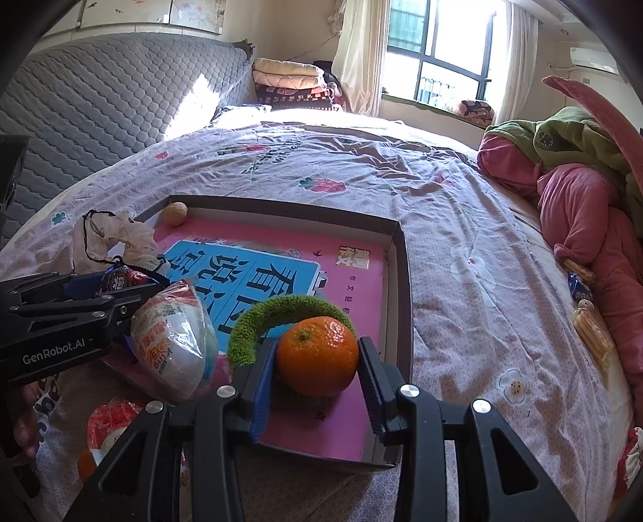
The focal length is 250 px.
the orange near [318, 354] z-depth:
10 centimetres
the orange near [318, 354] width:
4 centimetres
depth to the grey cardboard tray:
25 centimetres
